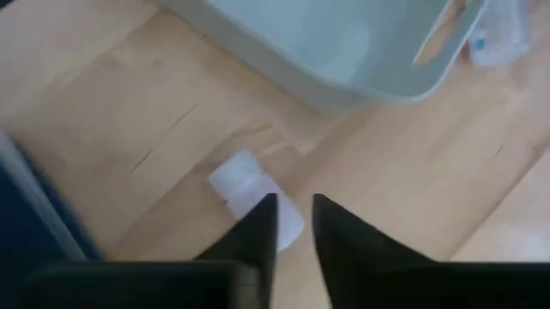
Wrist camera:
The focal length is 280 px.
Measured at the fingertips, my distance to the small white bottle seen at x=243, y=184 is eight centimetres.
